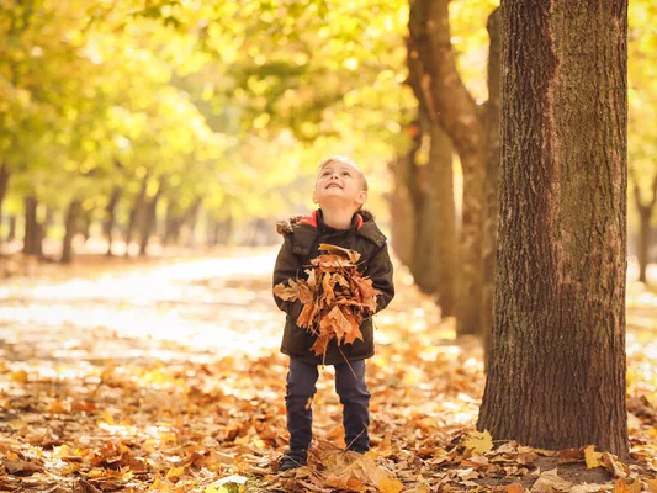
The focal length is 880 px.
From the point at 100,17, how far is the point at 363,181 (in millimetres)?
6359

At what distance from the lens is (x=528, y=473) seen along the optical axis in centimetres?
439

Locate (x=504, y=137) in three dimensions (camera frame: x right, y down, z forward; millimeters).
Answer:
(949, -587, 4734)

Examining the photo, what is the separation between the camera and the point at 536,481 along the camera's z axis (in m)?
4.22

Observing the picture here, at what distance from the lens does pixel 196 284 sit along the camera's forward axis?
85.9 ft

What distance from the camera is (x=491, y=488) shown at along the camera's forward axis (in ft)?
13.9

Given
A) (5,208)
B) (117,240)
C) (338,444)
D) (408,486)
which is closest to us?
(408,486)

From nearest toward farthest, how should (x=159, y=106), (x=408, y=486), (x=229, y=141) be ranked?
(x=408, y=486), (x=159, y=106), (x=229, y=141)

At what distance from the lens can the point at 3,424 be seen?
6032 millimetres

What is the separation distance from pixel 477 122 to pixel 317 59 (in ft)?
23.9

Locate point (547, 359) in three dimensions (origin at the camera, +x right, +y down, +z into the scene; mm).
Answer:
(1151, 592, 4611)

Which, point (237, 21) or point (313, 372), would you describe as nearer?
point (313, 372)

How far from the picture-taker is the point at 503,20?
4.76 metres

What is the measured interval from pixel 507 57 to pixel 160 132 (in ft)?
90.2

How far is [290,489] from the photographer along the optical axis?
442cm

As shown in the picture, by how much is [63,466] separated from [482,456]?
92.5 inches

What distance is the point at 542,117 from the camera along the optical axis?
14.8 ft

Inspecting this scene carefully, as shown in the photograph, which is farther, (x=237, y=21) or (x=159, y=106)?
(x=159, y=106)

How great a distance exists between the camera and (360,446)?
497 centimetres

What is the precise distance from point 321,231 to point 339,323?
0.64 m

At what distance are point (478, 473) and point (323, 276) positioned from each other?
127cm

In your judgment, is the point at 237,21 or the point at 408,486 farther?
the point at 237,21

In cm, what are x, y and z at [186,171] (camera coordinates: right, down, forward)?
(-714, -376, 4444)
